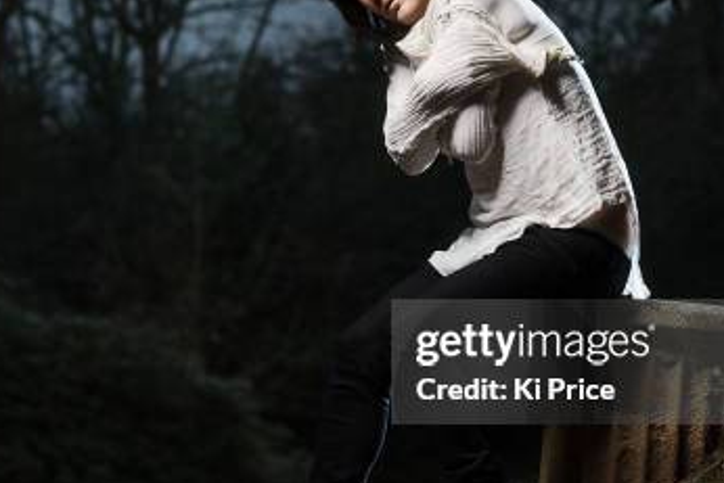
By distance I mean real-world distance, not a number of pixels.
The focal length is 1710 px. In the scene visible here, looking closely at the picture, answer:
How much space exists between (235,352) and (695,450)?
1154 centimetres

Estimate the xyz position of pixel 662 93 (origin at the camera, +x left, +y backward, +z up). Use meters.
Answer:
(-3.14, -18.02, 1.56)

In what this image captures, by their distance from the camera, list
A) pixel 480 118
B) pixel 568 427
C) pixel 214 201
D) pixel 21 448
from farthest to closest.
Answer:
1. pixel 214 201
2. pixel 21 448
3. pixel 568 427
4. pixel 480 118

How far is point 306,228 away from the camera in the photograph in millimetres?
17306

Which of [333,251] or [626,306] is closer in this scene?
[626,306]

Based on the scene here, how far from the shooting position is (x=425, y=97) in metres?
4.36

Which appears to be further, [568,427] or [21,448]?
[21,448]

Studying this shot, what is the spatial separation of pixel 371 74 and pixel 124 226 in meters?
3.13

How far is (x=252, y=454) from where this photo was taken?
11270mm

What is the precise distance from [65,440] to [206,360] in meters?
5.77

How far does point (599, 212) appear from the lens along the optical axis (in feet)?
14.5

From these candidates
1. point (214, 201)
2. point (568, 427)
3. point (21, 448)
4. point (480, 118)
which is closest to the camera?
point (480, 118)

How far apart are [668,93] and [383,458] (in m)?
4.90

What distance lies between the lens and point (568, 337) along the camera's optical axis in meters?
4.96

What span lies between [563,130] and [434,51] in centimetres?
40

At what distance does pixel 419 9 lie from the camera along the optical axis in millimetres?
4525

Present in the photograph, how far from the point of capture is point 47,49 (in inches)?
805

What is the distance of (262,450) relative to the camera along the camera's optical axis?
11.3 m

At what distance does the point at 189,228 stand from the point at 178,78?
9.92ft

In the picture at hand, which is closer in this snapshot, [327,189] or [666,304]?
[666,304]

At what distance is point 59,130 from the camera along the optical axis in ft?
63.4

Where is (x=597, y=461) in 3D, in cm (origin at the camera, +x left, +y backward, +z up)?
(-74, -546, -70)

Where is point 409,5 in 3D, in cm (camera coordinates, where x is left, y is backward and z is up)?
(-12, -452, 63)
